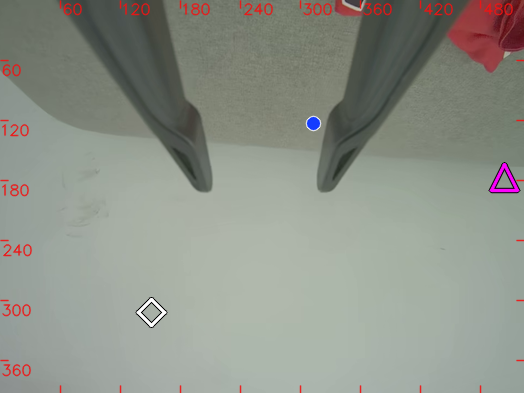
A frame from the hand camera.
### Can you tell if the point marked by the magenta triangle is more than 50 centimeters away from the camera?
yes

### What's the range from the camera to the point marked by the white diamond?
54.8 centimeters

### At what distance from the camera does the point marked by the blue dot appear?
41.6 centimeters

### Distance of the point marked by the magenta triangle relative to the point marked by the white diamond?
99.7 centimeters

